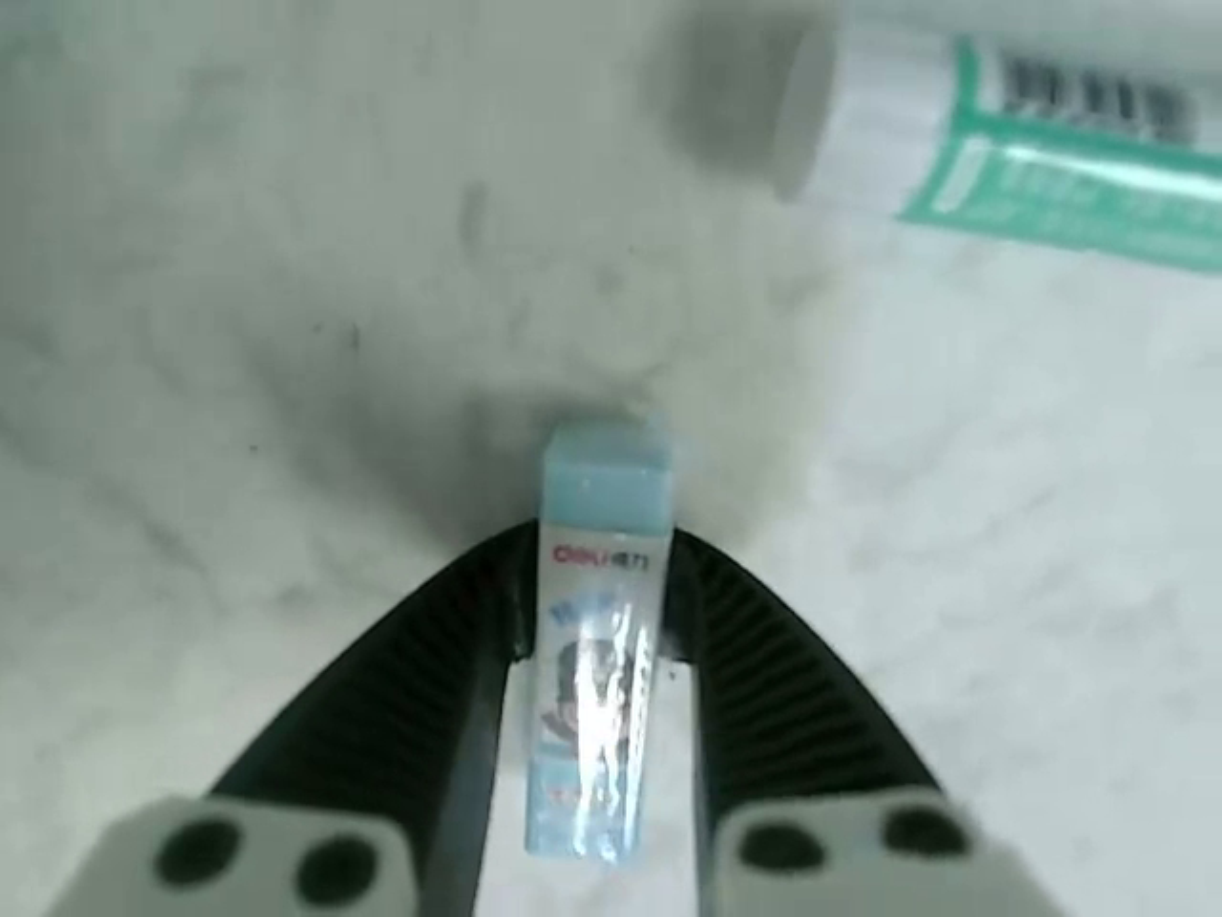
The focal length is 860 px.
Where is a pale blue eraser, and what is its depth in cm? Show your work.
Location: (602, 633)
Opposite edges: (590, 855), (610, 420)
Span in pixels = √((610 - 590)² + (855 - 420)²) = 435 px
Actual span ≈ 6.5 cm
Depth = focal length · actual span / span in pixels = 860 · 6.5 / 435 = 12.9 cm
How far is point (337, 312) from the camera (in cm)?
11.4
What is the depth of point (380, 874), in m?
0.07
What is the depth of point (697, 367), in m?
0.12
